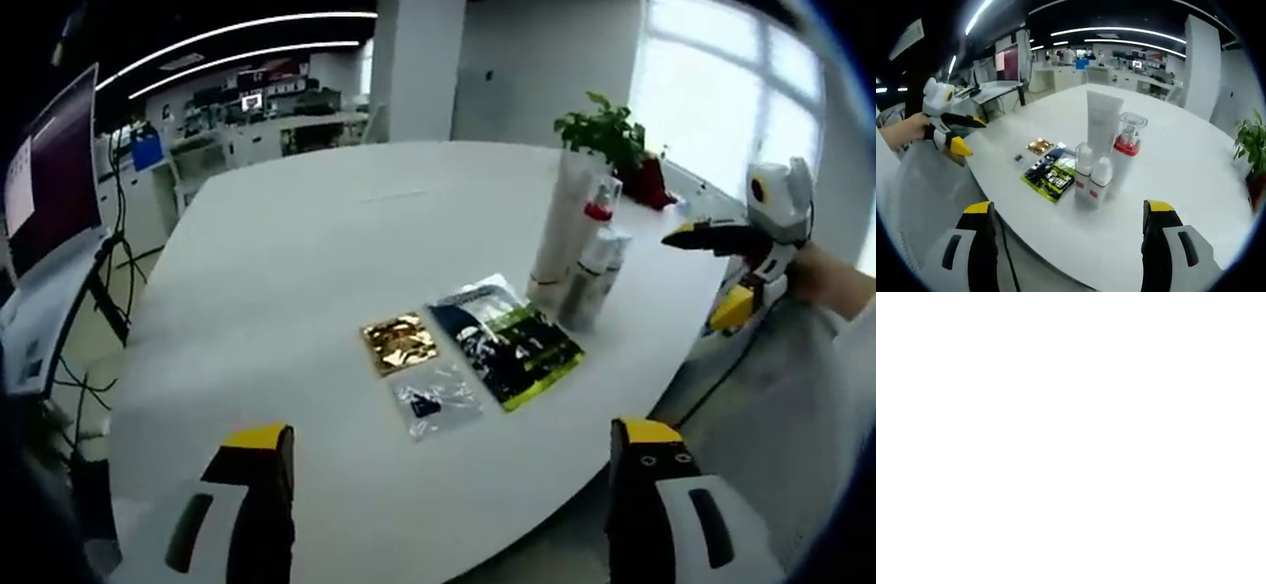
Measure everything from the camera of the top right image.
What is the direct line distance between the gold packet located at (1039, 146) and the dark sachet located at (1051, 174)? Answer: approximately 4.9 inches
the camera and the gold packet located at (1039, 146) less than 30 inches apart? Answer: yep
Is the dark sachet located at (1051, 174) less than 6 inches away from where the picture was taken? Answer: nope
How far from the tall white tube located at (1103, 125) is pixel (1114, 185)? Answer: approximately 4.5 inches
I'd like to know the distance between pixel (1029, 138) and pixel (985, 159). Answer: approximately 6.6 inches
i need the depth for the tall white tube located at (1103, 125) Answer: approximately 7.6 inches
